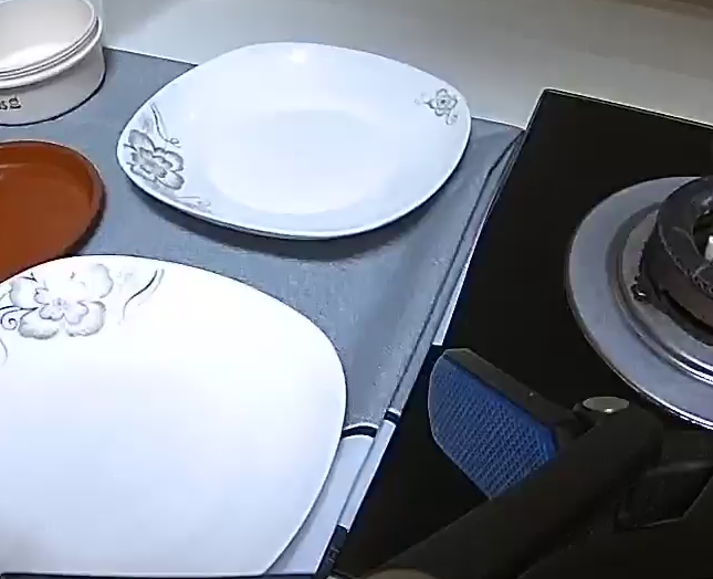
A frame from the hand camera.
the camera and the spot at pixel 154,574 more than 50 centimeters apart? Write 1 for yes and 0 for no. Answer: 0
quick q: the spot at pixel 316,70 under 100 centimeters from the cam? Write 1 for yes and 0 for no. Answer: 1
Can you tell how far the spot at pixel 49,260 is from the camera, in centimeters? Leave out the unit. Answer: 45.9
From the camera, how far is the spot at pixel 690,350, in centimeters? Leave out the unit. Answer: 40.5
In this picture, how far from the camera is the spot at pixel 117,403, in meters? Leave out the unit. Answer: 0.382
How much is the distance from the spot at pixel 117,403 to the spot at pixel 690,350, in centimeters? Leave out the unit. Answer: 28.9
